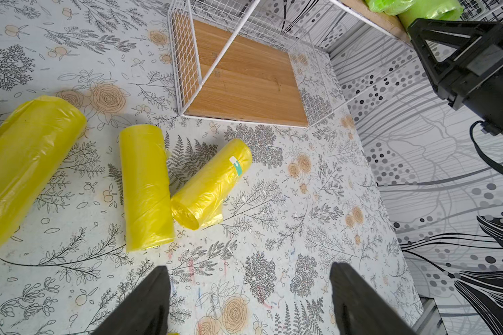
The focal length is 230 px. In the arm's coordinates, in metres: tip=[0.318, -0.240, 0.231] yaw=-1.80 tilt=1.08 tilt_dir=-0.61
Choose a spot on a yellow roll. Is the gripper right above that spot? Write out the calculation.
Yellow roll: at (145, 185)
Going straight down, the gripper lands at: (137, 274)
Gap right in the image ~ -0.017 m, after correcting for the viewing angle (in raw pixels, the point is right of the landing spot)
Gap up in the image ~ 0.081 m
Image right, in the arm's axes = (cos(yaw), sin(yaw)) = (cos(-1.80), sin(-1.80)) = (-0.227, -0.974)
Image up, in the arm's axes = (-sin(yaw), cos(yaw)) = (0.974, -0.227)
Move = gap right * image right + gap up * image up = -0.017 * (-0.227, -0.974) + 0.081 * (0.974, -0.227) = (0.083, -0.002) m
Goal = tip + move = (0.318, -0.240) + (0.083, -0.002) = (0.401, -0.242) m
Length of the move = sqrt(0.083**2 + (-0.002)**2) = 0.083 m
Lined up (within 0.02 m)? 0.083 >= 0.02, so no
